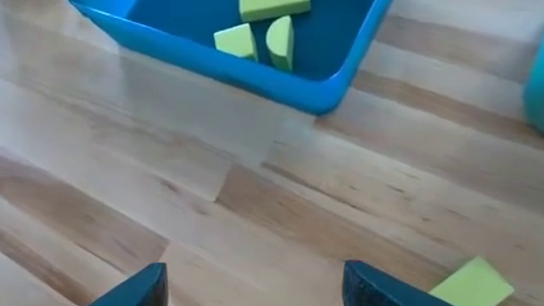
How far do I need to slide sideways to line up with the yellow-green block at (471, 284)? Tell me briefly. 0.150 m to the right, more or less.
I'd like to know the vertical offset, gripper frame, from my fingers' line to the yellow-green block at (471, 284). Answer in a sentence. Shift 0.084 m down to line up.
Determine if the end effector, advanced 0.1 m along its pointing direction, would still be short of the yellow-green block at (471, 284). Yes.
